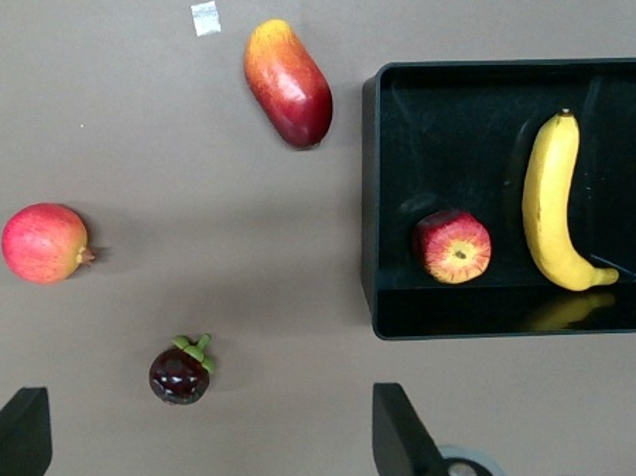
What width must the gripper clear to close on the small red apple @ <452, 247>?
~70 mm.
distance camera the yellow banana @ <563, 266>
~543 mm.
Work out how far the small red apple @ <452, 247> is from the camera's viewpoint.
~508 mm.
